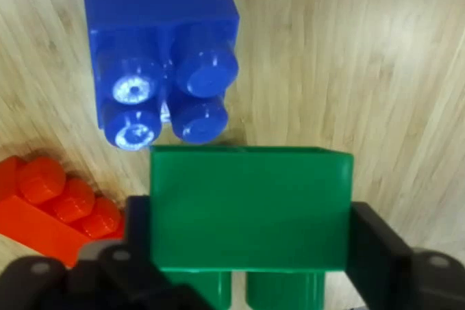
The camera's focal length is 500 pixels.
Which way would a fan aimed from the red block at (40,208) at the green block at (250,202) push the air, right or left as seen by the camera?
=> right
If the camera's view of one object were obstructed by the other after lining them up, which would be getting obstructed, the green block at (250,202) or the red block at (40,208)?
=> the red block
If the two objects switched spots, which would shift left in the camera's view, the red block at (40,208) or the green block at (250,202)?
=> the green block
Suppose a depth-based mist overlay is applied to the picture. Which of the red block at (40,208) or the green block at (250,202) would be hidden less by the mist?
=> the green block
